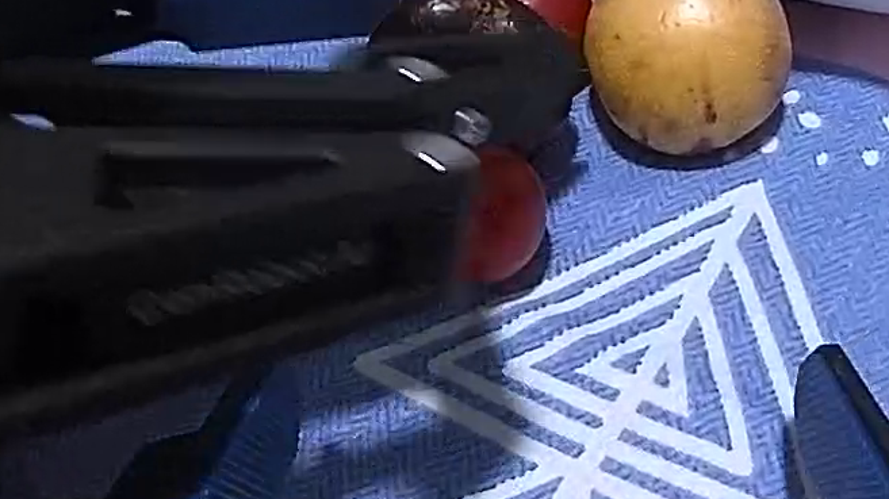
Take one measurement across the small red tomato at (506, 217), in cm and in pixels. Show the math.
Actual span ≈ 2.4 cm
Edge pixels: (496, 282), (517, 154)
Span in the image = √((517 − 496)² + (282 − 154)²) = 130 px
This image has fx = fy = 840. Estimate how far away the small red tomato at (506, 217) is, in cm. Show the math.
Depth = focal length × actual span / span in the image = 840 × 2.4 / 130 = 15.5 cm
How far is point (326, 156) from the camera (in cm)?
8.5
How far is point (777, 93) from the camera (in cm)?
17.1
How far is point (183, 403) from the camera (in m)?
0.147
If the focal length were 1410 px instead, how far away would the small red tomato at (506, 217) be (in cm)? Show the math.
Depth = focal length × actual span / span in the image = 1410 × 2.4 / 130 = 26.0 cm
